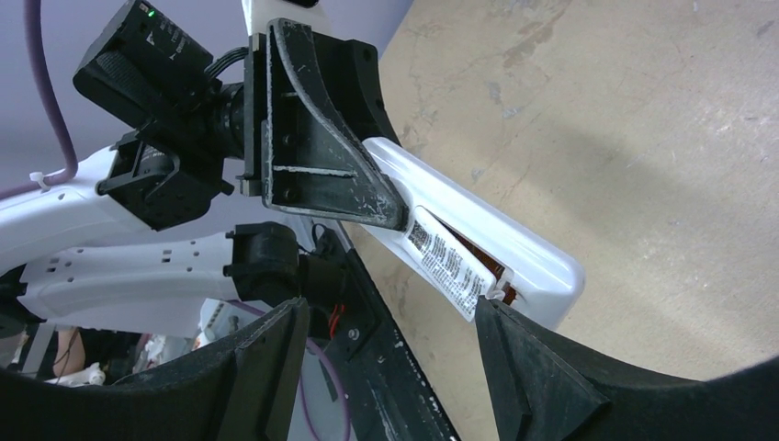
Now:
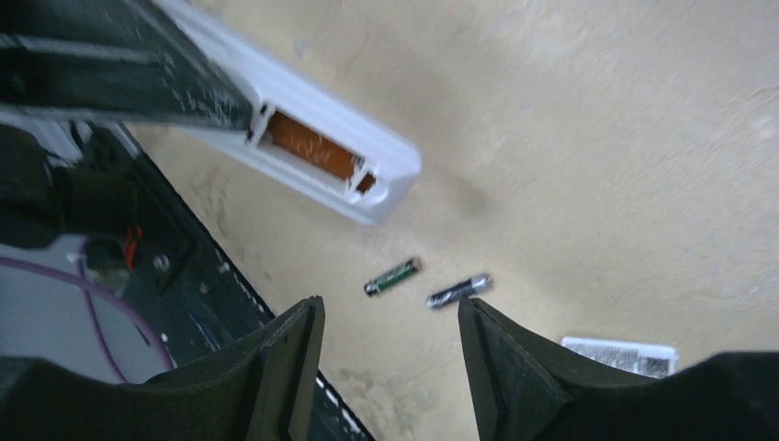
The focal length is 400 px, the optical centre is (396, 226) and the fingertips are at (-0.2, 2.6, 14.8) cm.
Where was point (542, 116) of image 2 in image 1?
[692, 231]
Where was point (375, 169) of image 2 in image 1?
[512, 278]
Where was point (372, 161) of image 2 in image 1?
[510, 270]
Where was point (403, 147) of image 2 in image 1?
[550, 256]
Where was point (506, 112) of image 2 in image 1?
[654, 227]
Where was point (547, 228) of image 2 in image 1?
[702, 340]
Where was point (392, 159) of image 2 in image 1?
[534, 269]
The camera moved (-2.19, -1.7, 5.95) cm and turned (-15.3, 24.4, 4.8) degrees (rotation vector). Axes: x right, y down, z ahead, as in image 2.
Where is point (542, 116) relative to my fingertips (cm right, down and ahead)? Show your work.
Match in image 1: (692, 231)
Lens distortion: small
With the camera's turn undone = (692, 231) rotated by (15.3, -24.4, -4.8) degrees = (482, 115)
Parallax in x = 482 - 542 = -60 px
Pixels from centre = 482 - 396 = 86 px
Depth = (focal length × move right - pixels from centre × move ahead) / parallax = (400 × (-2.19) - 86 × 5.95) / (-60) = (-876 - 511.7) / (-60) = -1387.7 / (-60) = 23.1 cm
Right of the camera = (x - centre x) × depth / focal length = (542 - 396) × 23.1 / 400 = 8.4 cm
Down from the camera = (y - centre y) × depth / focal length = (116 - 226) × 23.1 / 400 = -6.4 cm
From the fingertips = (right, down, depth) - fingertips = (8.4, -6.4, 23.1) - (-0.2, 2.6, 14.8) = (8.6, -9.0, 8.3) cm
Would closing now pinch that exact spot? no
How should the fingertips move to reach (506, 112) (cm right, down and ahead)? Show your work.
Match in image 1: (654, 227)
Lens distortion: small
With the camera's turn undone = (654, 227) rotated by (15.3, -24.4, -4.8) degrees = (455, 112)
Parallax in x = 455 - 506 = -51 px
Pixels from centre = 455 - 396 = 59 px
Depth = (focal length × move right - pixels from centre × move ahead) / parallax = (400 × (-2.19) - 59 × 5.95) / (-51) = (-876 - 351.05) / (-51) = -1227.05 / (-51) = 24.1 cm
Right of the camera = (x - centre x) × depth / focal length = (506 - 396) × 24.1 / 400 = 6.6 cm
Down from the camera = (y - centre y) × depth / focal length = (112 - 226) × 24.1 / 400 = -6.9 cm
From the fingertips = (right, down, depth) - fingertips = (6.6, -6.9, 24.1) - (-0.2, 2.6, 14.8) = (6.8, -9.5, 9.3) cm
Would closing now pinch that exact spot? no
